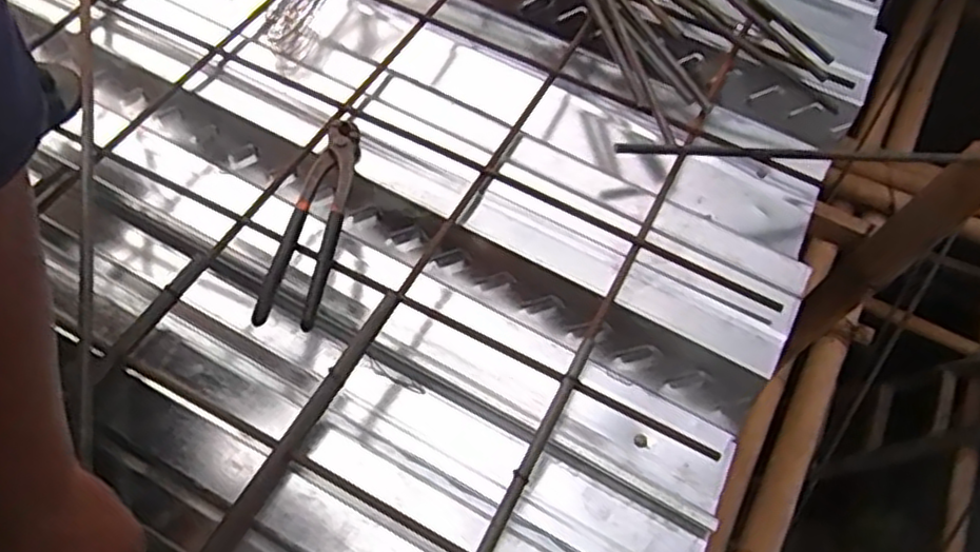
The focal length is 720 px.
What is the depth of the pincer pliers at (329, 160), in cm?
61.0
